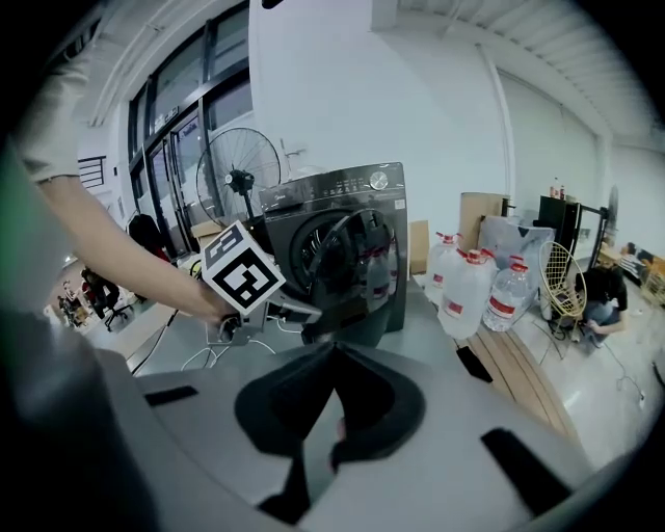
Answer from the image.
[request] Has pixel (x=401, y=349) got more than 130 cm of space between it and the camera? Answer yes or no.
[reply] No.
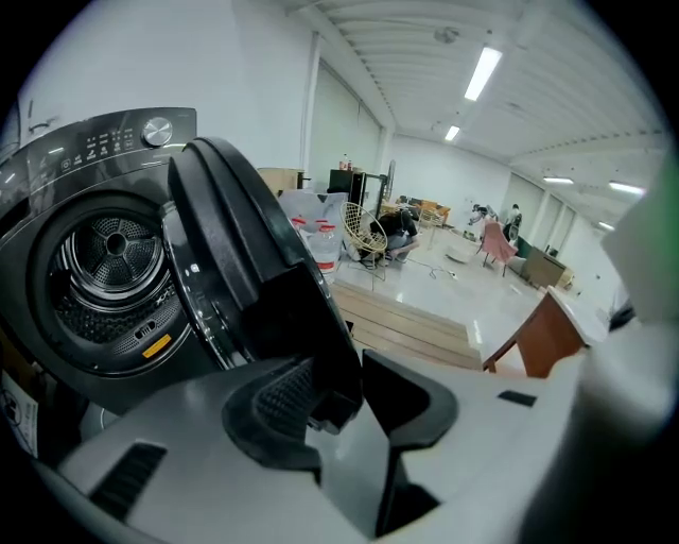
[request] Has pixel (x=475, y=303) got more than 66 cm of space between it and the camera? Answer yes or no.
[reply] Yes.
